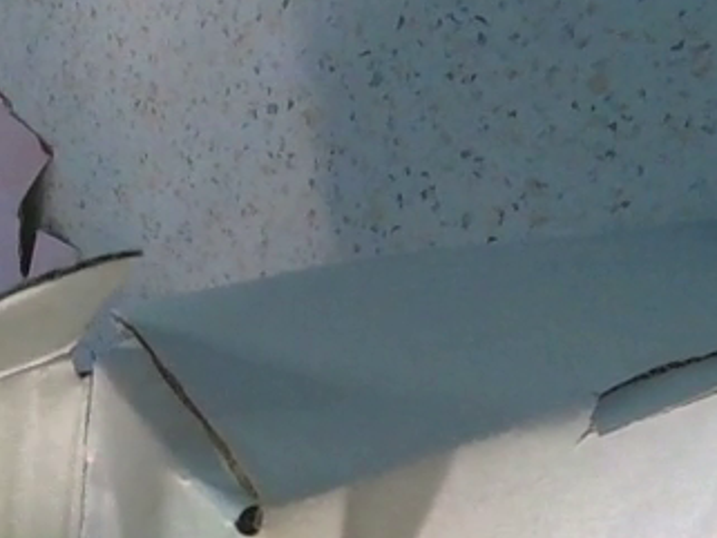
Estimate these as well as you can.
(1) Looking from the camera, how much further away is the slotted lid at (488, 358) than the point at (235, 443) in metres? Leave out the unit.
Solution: 0.025
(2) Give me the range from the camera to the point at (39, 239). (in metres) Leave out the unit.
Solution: 0.356
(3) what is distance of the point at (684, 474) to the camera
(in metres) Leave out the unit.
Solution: 0.129
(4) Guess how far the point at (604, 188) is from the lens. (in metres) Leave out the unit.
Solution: 0.186
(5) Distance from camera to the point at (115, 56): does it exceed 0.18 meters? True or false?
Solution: True.
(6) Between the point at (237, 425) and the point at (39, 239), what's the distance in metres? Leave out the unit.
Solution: 0.306
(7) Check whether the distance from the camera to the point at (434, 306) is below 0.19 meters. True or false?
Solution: True.
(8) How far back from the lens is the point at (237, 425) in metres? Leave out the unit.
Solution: 0.077
